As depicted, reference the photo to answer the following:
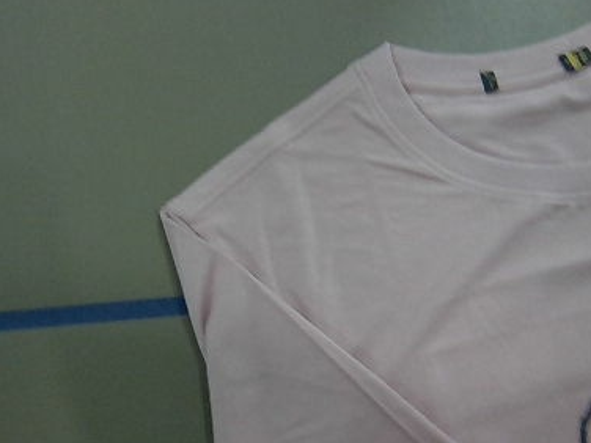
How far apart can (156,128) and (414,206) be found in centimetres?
14.7

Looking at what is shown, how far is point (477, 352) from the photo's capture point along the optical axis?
375mm

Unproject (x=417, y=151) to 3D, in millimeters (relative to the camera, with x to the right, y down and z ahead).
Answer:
(66, -38, 405)

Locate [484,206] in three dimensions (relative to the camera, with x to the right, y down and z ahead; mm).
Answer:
(100, -8, 397)

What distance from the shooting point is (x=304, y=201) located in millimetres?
393

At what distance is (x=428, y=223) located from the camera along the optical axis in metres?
0.39

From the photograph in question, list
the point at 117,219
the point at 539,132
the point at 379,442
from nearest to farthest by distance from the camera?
1. the point at 379,442
2. the point at 117,219
3. the point at 539,132

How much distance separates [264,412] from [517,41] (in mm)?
251

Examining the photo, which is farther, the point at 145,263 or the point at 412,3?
the point at 412,3

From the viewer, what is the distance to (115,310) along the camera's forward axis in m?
0.37

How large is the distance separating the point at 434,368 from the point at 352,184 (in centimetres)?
10.5

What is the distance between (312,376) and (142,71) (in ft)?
0.63

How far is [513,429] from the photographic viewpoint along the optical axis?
0.36 metres

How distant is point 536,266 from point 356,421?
0.12m

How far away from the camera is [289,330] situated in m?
0.37

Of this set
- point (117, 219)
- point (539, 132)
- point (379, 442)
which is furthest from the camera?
point (539, 132)

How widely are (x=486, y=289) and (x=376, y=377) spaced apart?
0.243 ft

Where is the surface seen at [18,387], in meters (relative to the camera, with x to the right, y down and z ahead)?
(-0.140, 0.084, 0.360)

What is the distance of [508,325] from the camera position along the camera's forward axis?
380 millimetres

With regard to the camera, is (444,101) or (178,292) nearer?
(178,292)

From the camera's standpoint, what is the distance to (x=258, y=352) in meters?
0.37

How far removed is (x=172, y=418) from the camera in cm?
35.9

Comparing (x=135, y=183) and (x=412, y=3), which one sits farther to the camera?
(x=412, y=3)
